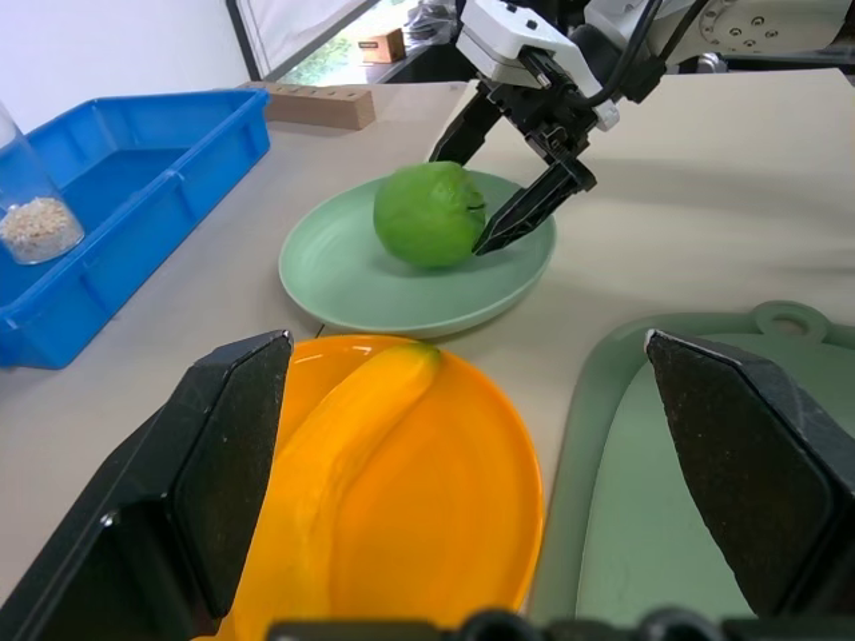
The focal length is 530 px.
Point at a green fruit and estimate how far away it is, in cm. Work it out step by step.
Location: (429, 206)
Endpoints: (374, 219), (484, 211)
Size in the image = sqrt((484 - 374)^2 + (219 - 211)^2) = 110 px
Physical size ≈ 7.1 cm
Distance from the camera = focal length * physical size / size in the image = 530 * 7.1 / 110 = 34.2 cm
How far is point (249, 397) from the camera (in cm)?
8.0
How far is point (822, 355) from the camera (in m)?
0.274
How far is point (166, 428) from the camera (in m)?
0.067
